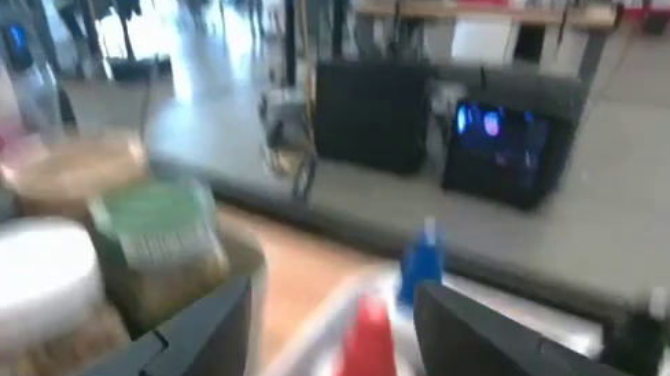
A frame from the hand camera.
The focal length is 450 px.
Looking down the gripper's axis, the fingertips are behind the green-lidded jar near (x=153, y=236) by 4.3 cm.
From the fingertips, the distance to the white-lidded jar near (x=15, y=298) comes to 8.7 cm.
The approach depth from the fingertips to the blue-capped bottle near (x=422, y=260) is about 2.0 cm.
The three-part move needed to put the fingertips on the red-tipped bottle near (x=364, y=367) is 0.4 cm to the right, 1.1 cm down and 1.3 cm back.
The left/right gap between the gripper fingers and the blue-capped bottle near (x=422, y=260) measures 2.5 cm to the right.
